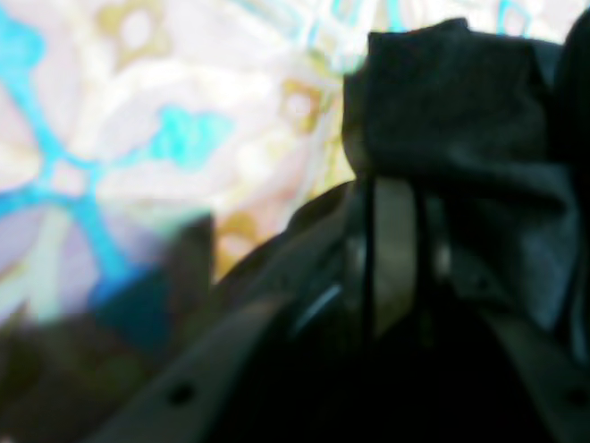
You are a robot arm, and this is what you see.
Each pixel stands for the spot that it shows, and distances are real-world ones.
The estimated distance from the point at <4, 221> to the point at <181, 338> is two inches.
The estimated distance from the point at <165, 348> to the point at <9, 146> is two inches.
The point at <165, 348> appears at a camera distance of five inches.
The picture puts the point at <9, 146> at a depth of five inches.
